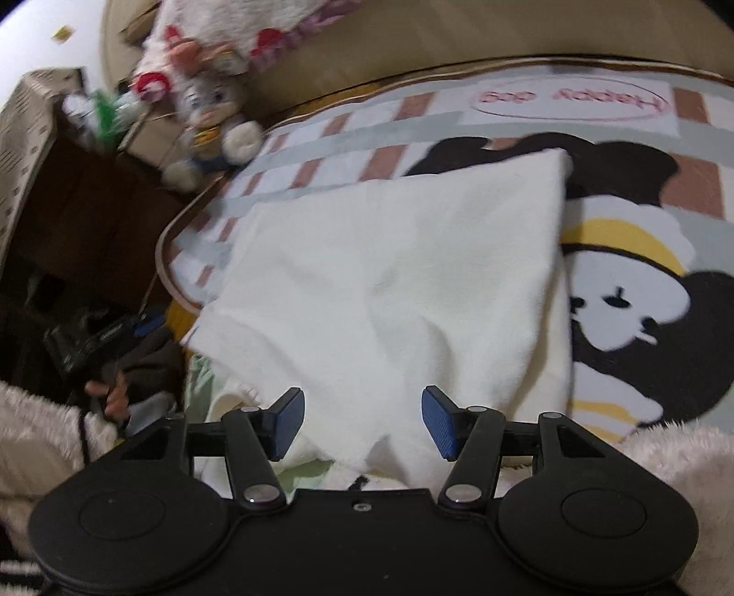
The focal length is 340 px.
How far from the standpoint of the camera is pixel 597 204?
254 millimetres

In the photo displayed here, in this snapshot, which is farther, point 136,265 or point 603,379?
point 136,265

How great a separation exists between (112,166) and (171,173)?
188mm

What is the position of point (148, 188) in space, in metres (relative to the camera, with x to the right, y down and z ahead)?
(-0.576, -0.359, 0.757)

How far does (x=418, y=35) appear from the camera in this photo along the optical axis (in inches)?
17.29

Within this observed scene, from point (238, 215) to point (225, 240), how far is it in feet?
0.222

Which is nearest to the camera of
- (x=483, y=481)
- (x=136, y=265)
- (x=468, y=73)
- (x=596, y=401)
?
(x=483, y=481)

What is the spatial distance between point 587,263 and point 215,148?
93.0cm

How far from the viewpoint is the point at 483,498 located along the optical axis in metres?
0.055

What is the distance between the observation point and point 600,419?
0.203 m

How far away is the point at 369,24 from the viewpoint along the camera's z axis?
453 mm

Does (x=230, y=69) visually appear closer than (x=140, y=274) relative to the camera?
Yes

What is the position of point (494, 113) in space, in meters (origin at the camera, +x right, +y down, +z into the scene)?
(0.178, -0.275, 0.373)

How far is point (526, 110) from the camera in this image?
34.1 centimetres

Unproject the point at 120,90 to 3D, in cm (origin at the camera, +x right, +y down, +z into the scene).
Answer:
(-86.1, -82.9, 79.5)

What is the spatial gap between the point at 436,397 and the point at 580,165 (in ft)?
1.030

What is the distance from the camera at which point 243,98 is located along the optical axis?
32.04 inches

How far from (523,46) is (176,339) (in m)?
0.944

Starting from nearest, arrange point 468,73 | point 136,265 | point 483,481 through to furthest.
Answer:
point 483,481
point 468,73
point 136,265

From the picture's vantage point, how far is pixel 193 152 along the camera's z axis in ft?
2.677

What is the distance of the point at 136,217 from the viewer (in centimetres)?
76.1

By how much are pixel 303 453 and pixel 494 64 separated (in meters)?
0.599

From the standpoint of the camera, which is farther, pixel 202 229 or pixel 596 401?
pixel 202 229
